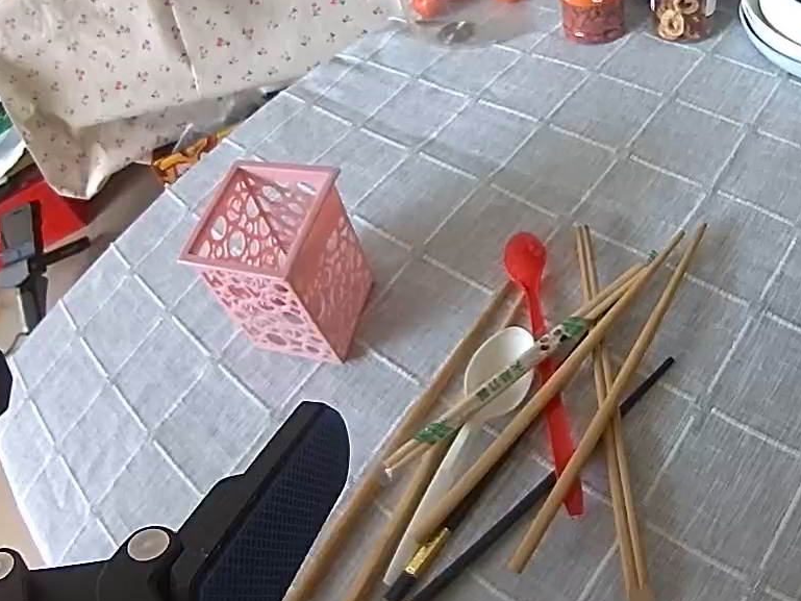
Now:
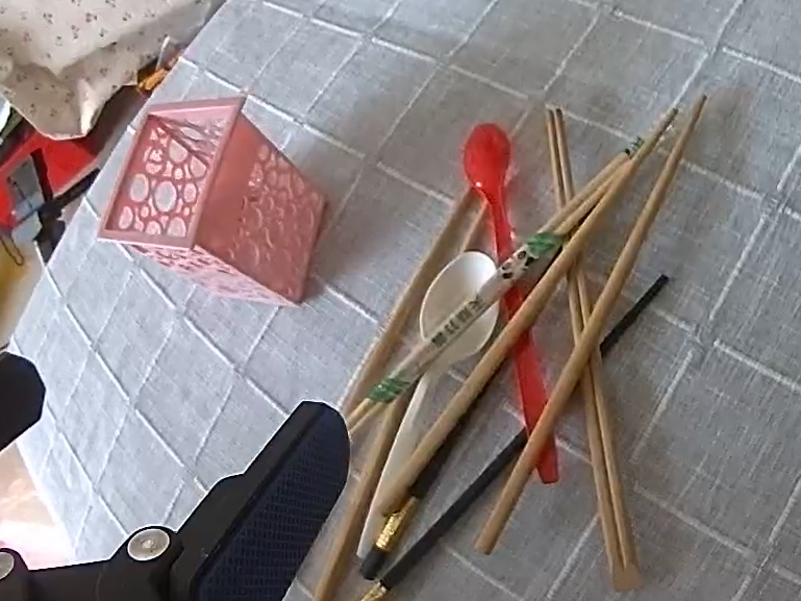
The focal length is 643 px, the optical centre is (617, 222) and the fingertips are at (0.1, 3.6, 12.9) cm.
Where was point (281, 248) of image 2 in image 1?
[338, 309]
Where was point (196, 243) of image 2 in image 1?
[286, 279]
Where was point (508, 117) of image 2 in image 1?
[541, 230]
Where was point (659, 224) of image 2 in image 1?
[666, 321]
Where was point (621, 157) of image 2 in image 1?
[638, 266]
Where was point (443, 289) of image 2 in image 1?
[486, 356]
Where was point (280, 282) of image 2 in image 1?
[334, 338]
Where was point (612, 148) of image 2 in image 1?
[629, 260]
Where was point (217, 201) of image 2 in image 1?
[306, 249]
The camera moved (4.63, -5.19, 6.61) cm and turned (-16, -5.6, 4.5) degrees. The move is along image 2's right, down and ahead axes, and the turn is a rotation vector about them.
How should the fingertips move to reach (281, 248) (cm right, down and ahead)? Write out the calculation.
In image 1: (338, 309)
Lens distortion: too large to triangulate
Depth ≈ 29.8 cm
Right of the camera ≈ -17.3 cm
Down from the camera ≈ 1.3 cm
Offset = (right, down, depth) − fingertips = (-17.3, 1.3, 29.8) − (0.1, 3.6, 12.9) = (-17.4, -2.3, 16.9) cm
Would closing now pinch that exact spot? no
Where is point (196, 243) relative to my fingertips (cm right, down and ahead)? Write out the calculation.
In image 1: (286, 279)
Lens distortion: too large to triangulate
Depth ≈ 23.4 cm
Right of the camera ≈ -18.2 cm
Down from the camera ≈ 0.9 cm
Offset = (right, down, depth) − fingertips = (-18.2, 0.9, 23.4) − (0.1, 3.6, 12.9) = (-18.3, -2.7, 10.5) cm
Would closing now pinch that exact spot? no
